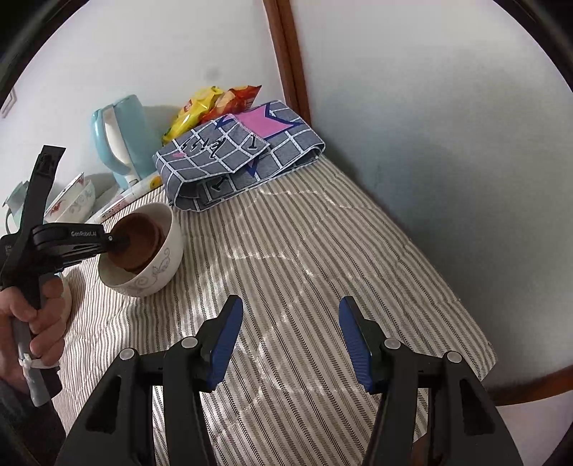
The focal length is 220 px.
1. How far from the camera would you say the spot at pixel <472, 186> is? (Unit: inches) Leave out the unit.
8.3
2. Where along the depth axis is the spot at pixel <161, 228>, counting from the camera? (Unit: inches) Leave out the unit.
9.3
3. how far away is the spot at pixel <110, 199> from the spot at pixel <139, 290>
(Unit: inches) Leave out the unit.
16.2
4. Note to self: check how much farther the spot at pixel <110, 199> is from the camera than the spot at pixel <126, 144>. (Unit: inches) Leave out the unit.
3.6
